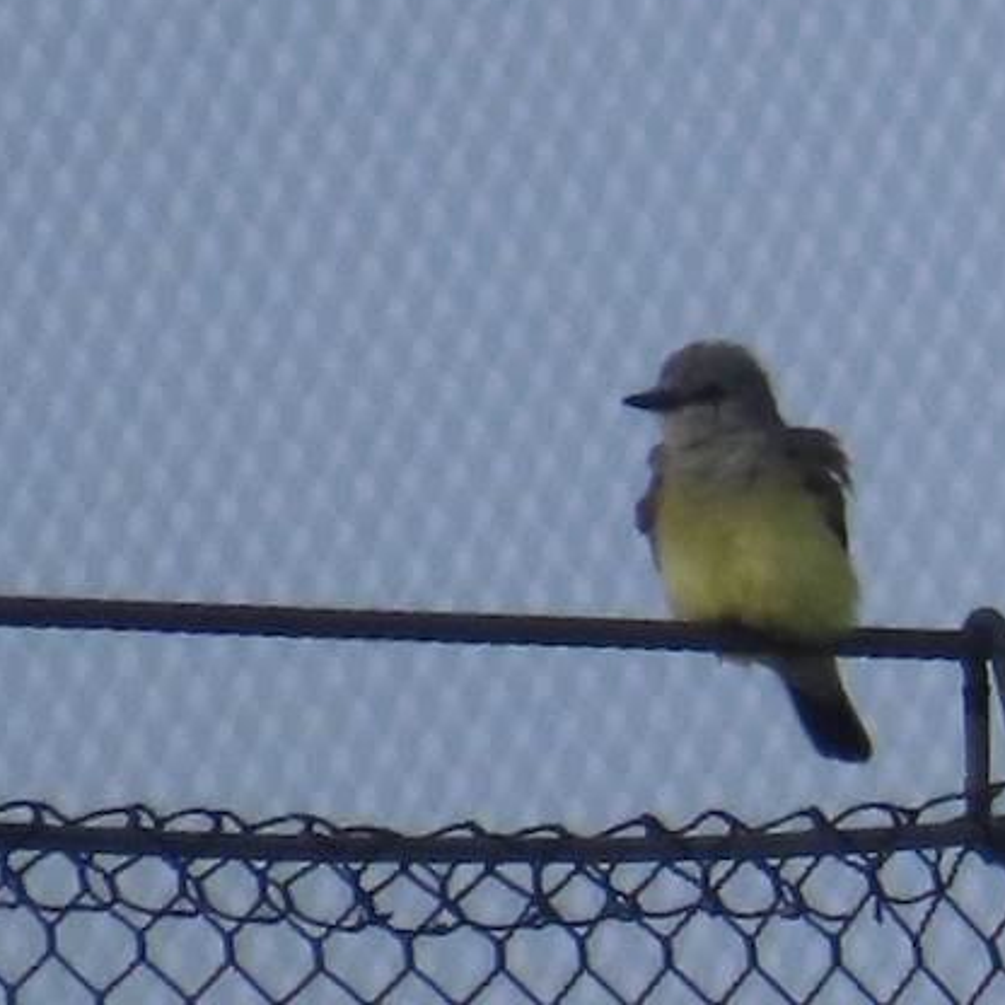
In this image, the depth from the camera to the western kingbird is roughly 248 centimeters.
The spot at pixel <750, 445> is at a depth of 252 centimeters.
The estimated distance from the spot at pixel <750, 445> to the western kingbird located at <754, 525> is 5 centimeters.
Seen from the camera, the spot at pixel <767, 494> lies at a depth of 249 centimeters.
